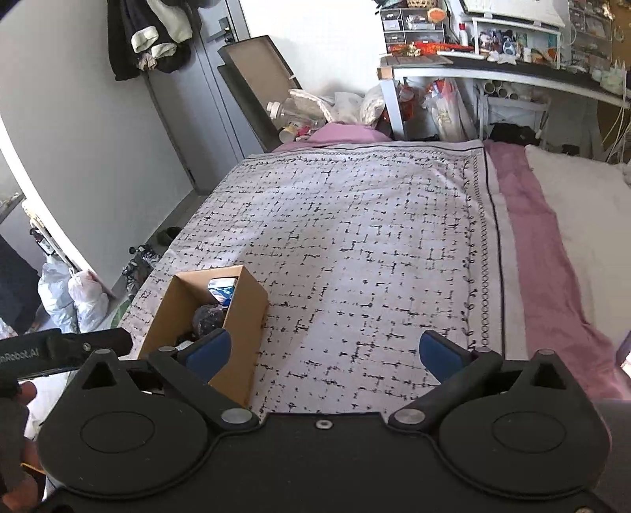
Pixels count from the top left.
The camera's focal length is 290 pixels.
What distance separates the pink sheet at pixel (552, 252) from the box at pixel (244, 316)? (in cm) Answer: That's roughly 49.8 centimeters.
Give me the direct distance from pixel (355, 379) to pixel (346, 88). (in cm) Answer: Approximately 121.1 centimeters.
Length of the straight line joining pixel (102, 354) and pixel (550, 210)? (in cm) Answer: Looks like 63.1 centimeters.
